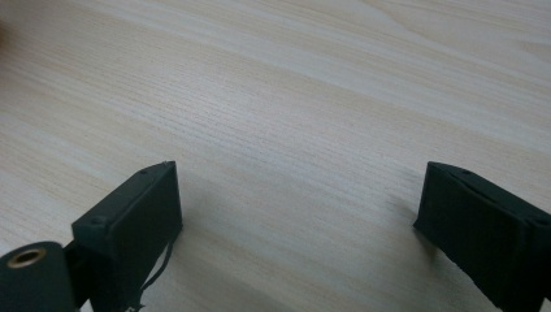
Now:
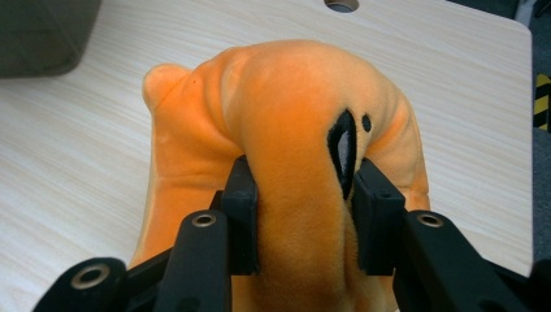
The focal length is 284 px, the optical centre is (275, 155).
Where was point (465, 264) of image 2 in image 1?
on the gripper
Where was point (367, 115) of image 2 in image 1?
out of view
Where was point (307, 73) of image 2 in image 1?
out of view
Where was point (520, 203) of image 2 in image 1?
out of view
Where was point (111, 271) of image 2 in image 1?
on the gripper
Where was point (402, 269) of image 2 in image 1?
on the gripper
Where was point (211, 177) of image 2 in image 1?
out of view
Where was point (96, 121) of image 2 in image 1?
out of view
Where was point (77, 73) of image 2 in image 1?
out of view
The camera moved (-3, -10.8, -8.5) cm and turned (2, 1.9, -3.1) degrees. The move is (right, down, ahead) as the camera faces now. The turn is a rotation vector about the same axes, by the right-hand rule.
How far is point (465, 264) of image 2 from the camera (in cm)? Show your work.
Match in image 1: it moves with the camera, so can't triangulate
Depth by eye ~ 5.3 cm
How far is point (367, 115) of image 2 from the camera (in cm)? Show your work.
Match in image 1: out of view, so can't triangulate
Depth by eye ~ 9.1 cm
